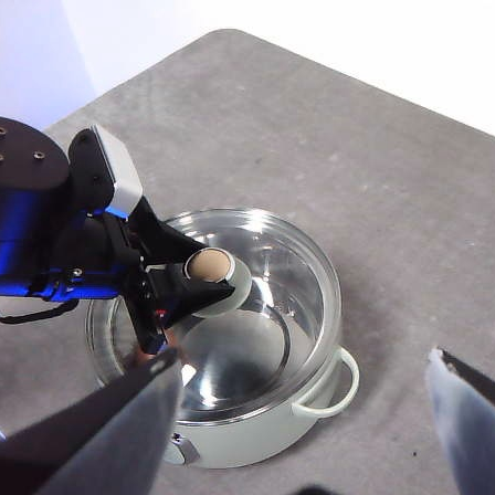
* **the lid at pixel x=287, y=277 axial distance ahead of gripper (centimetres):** 39.0
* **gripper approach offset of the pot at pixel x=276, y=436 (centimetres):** 25.8
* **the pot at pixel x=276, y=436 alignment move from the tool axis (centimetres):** 2.6 to the left; 24.5 down
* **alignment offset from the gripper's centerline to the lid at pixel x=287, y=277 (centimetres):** 1.9 to the left; 14.1 down
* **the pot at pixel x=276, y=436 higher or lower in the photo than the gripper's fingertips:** lower
